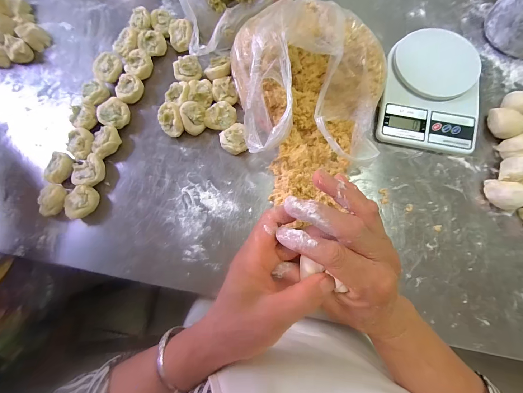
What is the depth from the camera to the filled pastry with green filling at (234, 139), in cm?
40.3
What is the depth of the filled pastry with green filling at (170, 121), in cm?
40.5
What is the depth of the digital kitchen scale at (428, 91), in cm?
41.0
